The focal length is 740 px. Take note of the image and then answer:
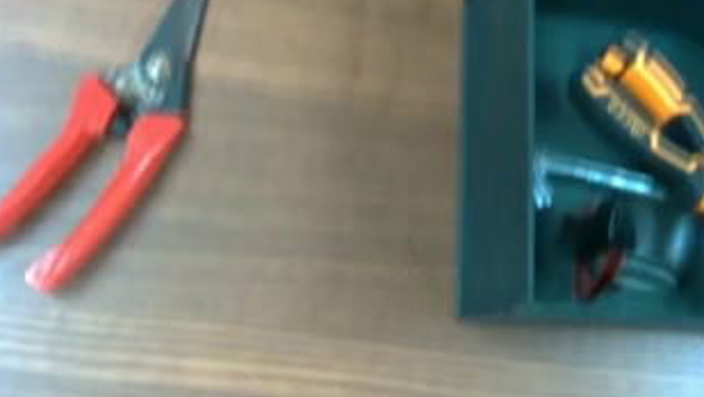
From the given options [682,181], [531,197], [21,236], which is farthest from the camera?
[682,181]

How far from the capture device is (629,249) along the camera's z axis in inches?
13.23

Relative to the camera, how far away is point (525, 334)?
37.5cm

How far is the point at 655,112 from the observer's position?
1.273ft

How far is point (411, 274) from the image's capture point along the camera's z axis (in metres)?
0.370

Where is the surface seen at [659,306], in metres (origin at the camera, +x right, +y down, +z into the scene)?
(0.167, 0.059, 0.392)

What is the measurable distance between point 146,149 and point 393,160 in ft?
0.395

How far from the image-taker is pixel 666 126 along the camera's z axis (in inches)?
15.35

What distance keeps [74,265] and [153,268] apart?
0.035m

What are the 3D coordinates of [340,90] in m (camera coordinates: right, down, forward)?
(-0.005, -0.055, 0.384)

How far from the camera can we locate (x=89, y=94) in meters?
0.344

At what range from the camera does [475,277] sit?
1.167 ft

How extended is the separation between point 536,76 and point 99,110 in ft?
0.745

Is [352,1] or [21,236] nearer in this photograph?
[21,236]

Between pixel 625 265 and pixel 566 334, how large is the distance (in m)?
0.054

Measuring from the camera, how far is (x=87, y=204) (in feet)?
1.139

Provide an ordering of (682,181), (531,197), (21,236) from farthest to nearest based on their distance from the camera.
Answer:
(682,181), (21,236), (531,197)

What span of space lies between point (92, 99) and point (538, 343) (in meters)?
0.247

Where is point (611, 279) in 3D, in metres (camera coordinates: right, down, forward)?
(0.124, 0.038, 0.344)

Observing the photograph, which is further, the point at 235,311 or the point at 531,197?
the point at 235,311

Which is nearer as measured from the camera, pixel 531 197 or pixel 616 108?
pixel 531 197

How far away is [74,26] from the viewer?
364 millimetres

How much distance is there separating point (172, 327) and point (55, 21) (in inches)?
6.16
